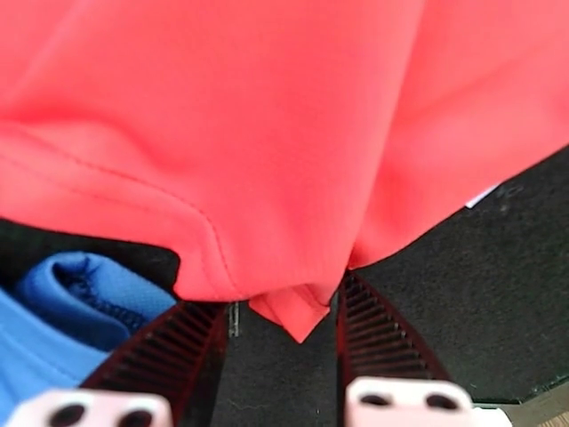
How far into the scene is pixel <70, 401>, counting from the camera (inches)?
The depth is 2.7in.

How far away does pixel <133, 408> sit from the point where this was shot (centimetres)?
Around 6.9cm.

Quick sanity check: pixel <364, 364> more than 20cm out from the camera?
nope

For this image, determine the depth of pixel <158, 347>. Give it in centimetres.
Roughly 8.8cm.

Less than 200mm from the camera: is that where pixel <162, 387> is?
yep

